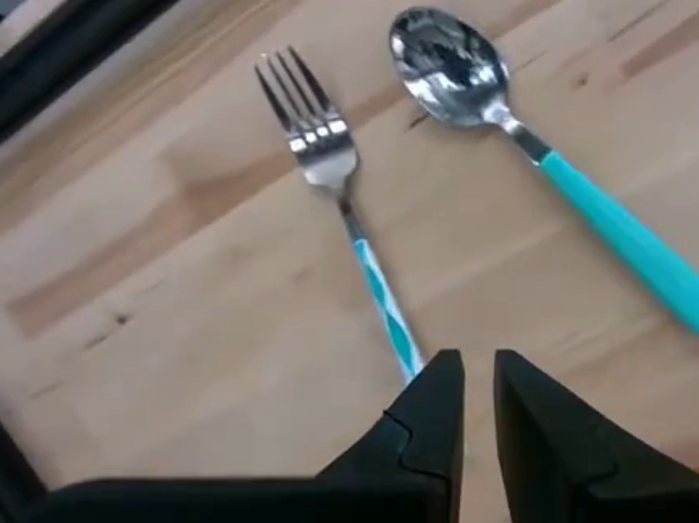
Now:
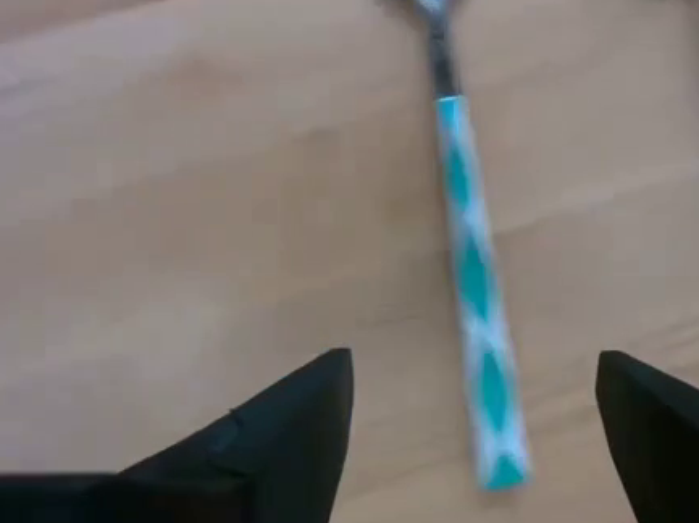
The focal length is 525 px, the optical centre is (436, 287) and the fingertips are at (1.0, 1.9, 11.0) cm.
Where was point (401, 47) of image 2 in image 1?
[329, 215]
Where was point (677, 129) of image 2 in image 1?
[510, 222]
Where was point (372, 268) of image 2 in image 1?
[342, 345]
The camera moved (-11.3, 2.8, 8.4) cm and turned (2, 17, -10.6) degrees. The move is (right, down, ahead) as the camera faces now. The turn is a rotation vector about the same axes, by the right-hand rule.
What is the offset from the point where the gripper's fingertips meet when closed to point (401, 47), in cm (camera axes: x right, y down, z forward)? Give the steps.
Same point in image 1: (329, 215)
Lens distortion: small
Without the rotation = (329, 215) rotated by (-2, -17, 10.6) degrees = (169, 191)
Parallax in x = 169 - 401 = -232 px
Pixels from centre = 169 - 436 = -267 px
Depth = (focal length * move right - pixels from centre * move ahead) / parallax = (525 * (-11.3) - (-267) * 8.4) / (-232) = (-5932.5 - (-2242.8)) / (-232) = -3689.7 / (-232) = 15.9 cm
Right of the camera = (x - centre x) * depth / focal length = (401 - 436) * 15.9 / 525 = -1.1 cm
Down from the camera = (y - centre y) * depth / focal length = (47 - 287) * 15.9 / 525 = -7.3 cm
Offset = (right, down, depth) - fingertips = (-1.1, -7.3, 15.9) - (1.0, 1.9, 11.0) = (-2.1, -9.2, 4.9) cm
If I closed now, would that point be between the fingertips? no
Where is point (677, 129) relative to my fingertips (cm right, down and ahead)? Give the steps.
Same point in image 1: (510, 222)
Lens distortion: small
Without the rotation = (510, 222) rotated by (-2, -17, 10.6) degrees = (363, 241)
Parallax in x = 363 - 677 = -314 px
Pixels from centre = 363 - 436 = -73 px
Depth = (focal length * move right - pixels from centre * move ahead) / parallax = (525 * (-11.3) - (-73) * 8.4) / (-314) = (-5932.5 - (-613.2)) / (-314) = -5319.3 / (-314) = 16.9 cm
Right of the camera = (x - centre x) * depth / focal length = (677 - 436) * 16.9 / 525 = 7.8 cm
Down from the camera = (y - centre y) * depth / focal length = (129 - 287) * 16.9 / 525 = -5.1 cm
Offset = (right, down, depth) - fingertips = (7.8, -5.1, 16.9) - (1.0, 1.9, 11.0) = (6.8, -7.0, 5.9) cm
If I closed now, would that point be between the fingertips? no
